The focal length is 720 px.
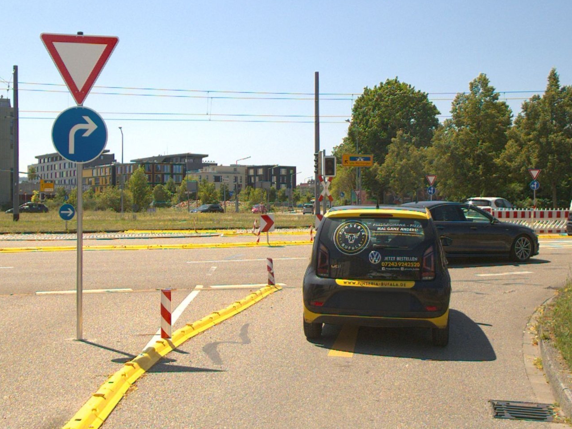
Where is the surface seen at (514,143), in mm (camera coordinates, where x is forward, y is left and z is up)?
(64221, -20258, 5994)

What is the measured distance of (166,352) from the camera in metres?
7.29

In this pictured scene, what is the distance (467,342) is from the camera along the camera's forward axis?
8.25 meters

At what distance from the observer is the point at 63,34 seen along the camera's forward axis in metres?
8.34

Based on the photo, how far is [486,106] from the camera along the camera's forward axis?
69.7 m

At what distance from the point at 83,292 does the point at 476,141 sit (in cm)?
6314

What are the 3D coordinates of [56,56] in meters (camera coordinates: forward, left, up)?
(7.98, 2.57, 1.69)

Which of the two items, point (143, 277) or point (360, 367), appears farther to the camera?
point (143, 277)

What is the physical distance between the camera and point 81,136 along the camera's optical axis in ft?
26.6

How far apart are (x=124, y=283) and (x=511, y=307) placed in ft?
22.2

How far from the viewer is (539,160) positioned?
62205 millimetres

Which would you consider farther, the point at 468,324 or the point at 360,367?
the point at 468,324

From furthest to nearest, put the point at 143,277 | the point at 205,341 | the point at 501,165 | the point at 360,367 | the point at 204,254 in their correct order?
1. the point at 501,165
2. the point at 204,254
3. the point at 143,277
4. the point at 205,341
5. the point at 360,367

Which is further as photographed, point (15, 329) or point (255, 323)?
point (255, 323)

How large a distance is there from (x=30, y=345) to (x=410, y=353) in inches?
158

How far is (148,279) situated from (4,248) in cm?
788

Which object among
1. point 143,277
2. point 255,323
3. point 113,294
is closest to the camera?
point 255,323

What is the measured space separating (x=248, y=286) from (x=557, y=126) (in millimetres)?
54254

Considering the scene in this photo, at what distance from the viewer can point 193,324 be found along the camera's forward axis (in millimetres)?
8212

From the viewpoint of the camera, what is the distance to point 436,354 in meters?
7.60

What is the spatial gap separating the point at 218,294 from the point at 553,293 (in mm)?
5208

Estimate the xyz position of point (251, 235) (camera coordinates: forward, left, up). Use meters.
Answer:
(27.15, 1.30, -0.76)

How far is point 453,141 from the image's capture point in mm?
67713
